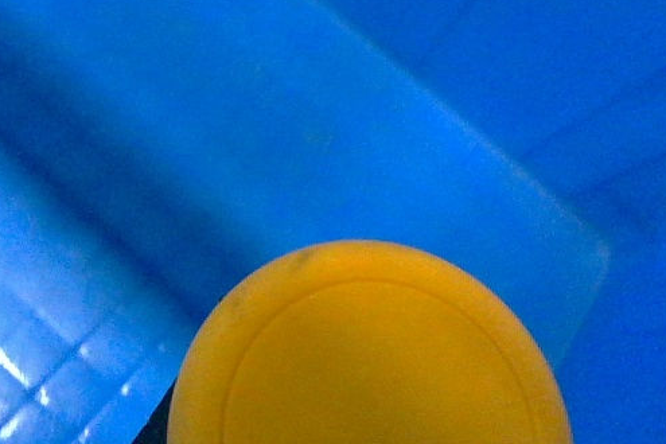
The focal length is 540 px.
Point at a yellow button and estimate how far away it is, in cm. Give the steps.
Position in the image: (359, 384)
Endpoints: (179, 380), (553, 380)
Size in pixels = 553 − 179 = 374 px
Physical size ≈ 4.6 cm
Distance = focal length × physical size ÷ size in pixels = 540 × 4.6 ÷ 374 = 6.6 cm
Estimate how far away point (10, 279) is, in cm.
20.7
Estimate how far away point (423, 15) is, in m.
0.225
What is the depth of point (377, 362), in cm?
6.4
